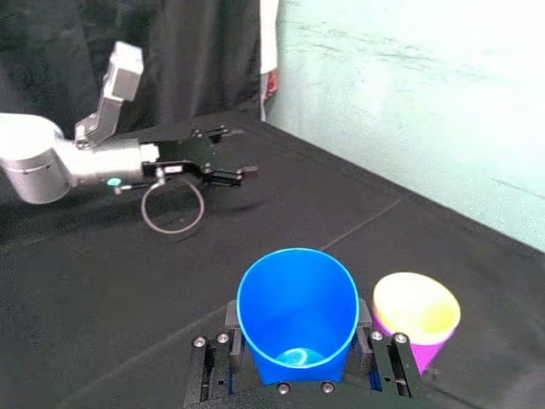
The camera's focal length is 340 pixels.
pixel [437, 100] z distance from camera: 77.2 centimeters
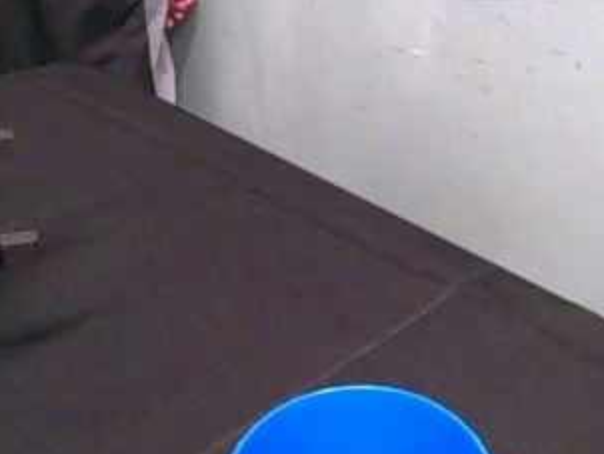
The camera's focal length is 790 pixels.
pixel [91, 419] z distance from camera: 41.3 centimeters
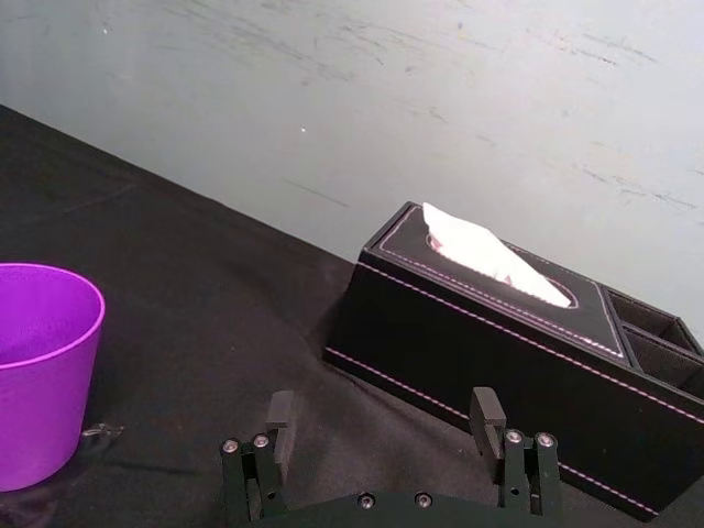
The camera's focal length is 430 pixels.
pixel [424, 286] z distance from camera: 26.6 centimeters
